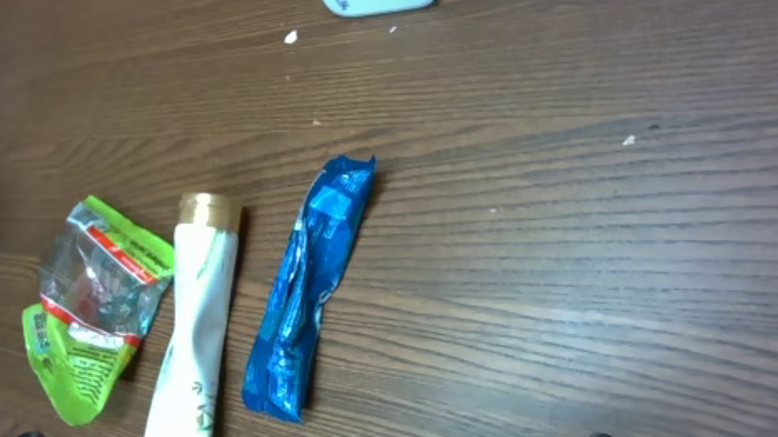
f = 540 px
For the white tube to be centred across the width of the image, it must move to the right.
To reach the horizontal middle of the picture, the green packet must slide right.
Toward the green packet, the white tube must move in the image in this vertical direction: up.
